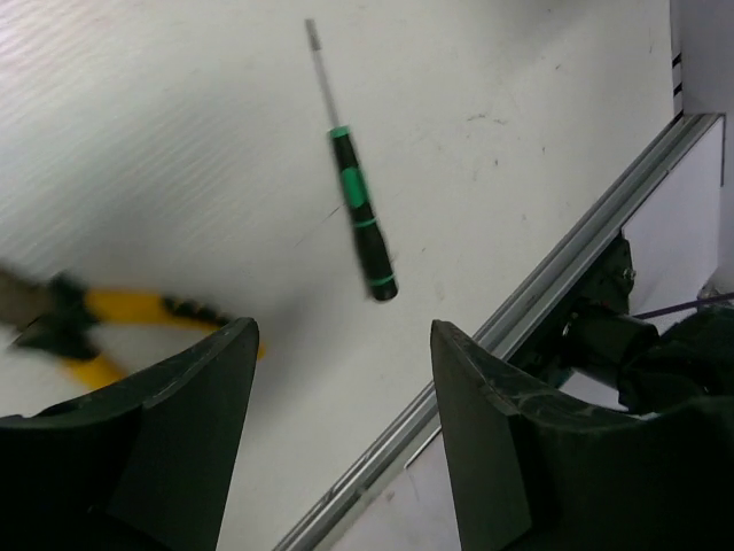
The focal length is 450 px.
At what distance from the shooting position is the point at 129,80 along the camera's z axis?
172 mm

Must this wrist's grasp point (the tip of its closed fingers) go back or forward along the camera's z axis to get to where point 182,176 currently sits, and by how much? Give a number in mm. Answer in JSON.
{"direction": "forward", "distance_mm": 44}

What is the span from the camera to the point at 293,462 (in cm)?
27.6

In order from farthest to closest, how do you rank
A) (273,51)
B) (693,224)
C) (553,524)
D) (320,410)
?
(693,224), (320,410), (273,51), (553,524)

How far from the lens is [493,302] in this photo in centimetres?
34.6

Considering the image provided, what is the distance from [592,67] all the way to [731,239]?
37.9cm

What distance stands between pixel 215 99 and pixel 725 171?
57.1 cm

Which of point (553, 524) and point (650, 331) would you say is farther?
point (650, 331)

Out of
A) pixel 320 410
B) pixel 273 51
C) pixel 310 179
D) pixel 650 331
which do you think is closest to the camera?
pixel 273 51

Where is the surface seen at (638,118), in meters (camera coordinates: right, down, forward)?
(0.245, -0.141, 0.390)

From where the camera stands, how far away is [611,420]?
0.219ft

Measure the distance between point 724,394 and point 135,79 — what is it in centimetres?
37.4

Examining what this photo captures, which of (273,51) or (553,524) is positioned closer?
(553,524)

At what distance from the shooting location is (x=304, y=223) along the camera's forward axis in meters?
0.233

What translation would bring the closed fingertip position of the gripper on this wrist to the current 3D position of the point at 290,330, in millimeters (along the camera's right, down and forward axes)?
(-32, 11, 98)

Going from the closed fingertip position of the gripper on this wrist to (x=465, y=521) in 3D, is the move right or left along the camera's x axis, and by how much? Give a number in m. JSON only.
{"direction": "right", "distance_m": 0.030}

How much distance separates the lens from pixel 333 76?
8.61 inches

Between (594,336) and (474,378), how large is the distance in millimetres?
334

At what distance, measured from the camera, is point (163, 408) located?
0.272 ft

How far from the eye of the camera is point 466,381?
0.331 ft

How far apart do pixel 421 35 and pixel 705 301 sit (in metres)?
0.540

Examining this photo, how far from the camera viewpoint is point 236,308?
22.5 centimetres

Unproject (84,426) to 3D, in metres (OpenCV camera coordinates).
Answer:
(-0.038, 0.020, 0.061)

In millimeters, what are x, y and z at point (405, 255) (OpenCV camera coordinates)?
(29, -15, 279)

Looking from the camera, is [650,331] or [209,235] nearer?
[209,235]

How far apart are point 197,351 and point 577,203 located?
35.4 cm

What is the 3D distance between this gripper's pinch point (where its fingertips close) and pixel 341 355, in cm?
12.7
